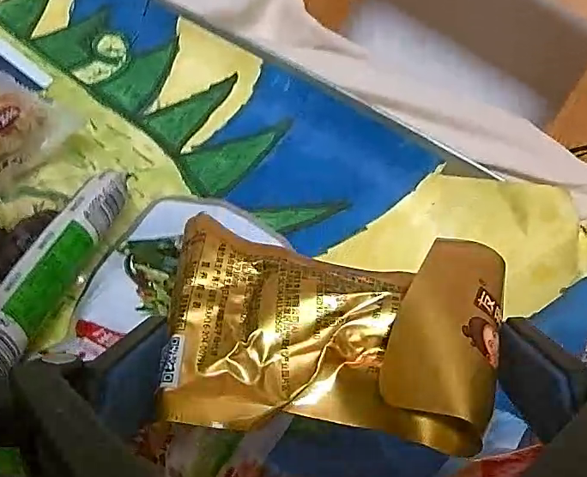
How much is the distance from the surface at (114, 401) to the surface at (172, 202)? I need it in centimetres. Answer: Around 14.6 centimetres
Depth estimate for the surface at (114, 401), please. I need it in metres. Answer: Around 0.109 metres
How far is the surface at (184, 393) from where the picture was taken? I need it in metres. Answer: Around 0.123 metres
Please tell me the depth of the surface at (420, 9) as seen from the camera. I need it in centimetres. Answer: Around 38.2 centimetres
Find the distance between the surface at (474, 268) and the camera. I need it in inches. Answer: Around 5.5 inches
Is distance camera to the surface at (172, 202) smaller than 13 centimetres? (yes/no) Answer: No
